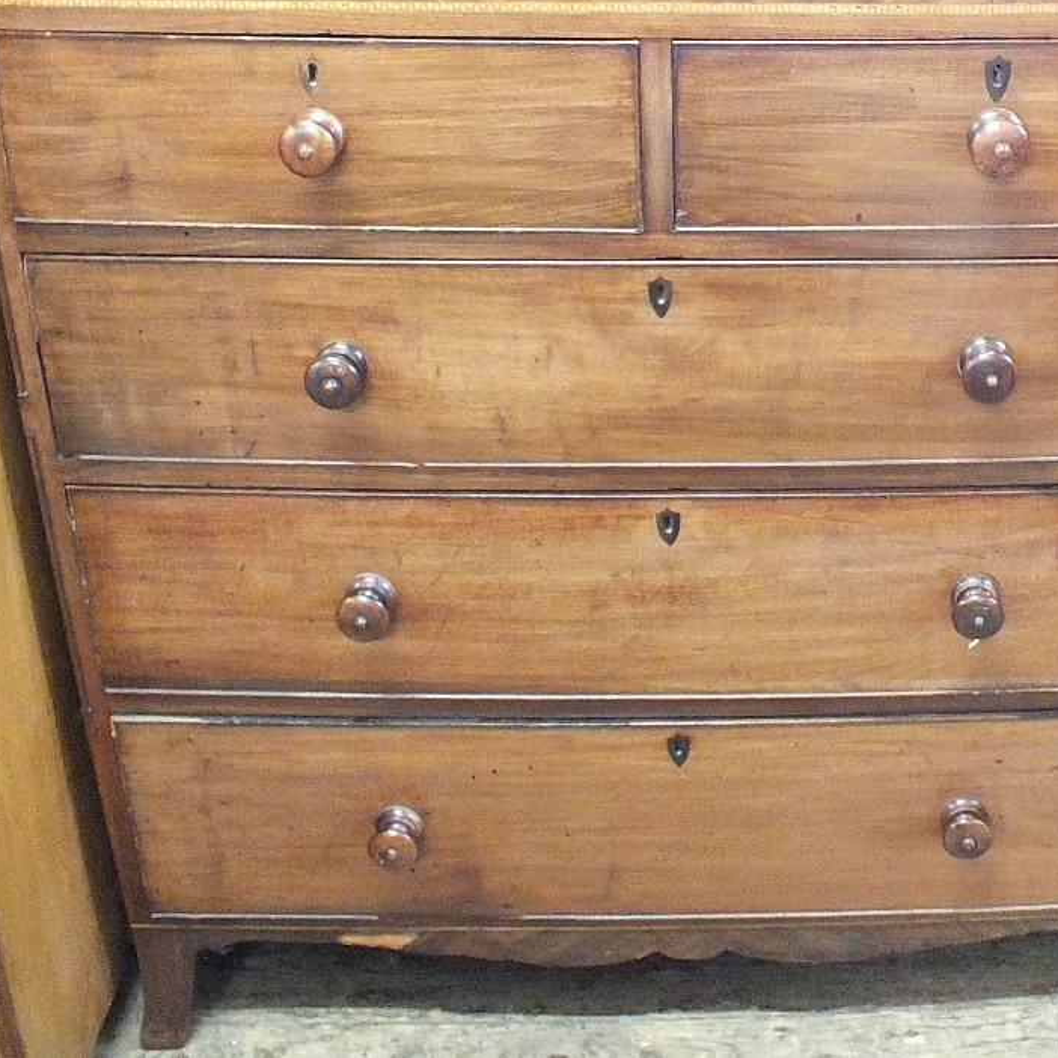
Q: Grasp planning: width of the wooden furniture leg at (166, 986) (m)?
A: Side to side, the width of the wooden furniture leg at (166, 986) is about 0.05 m.
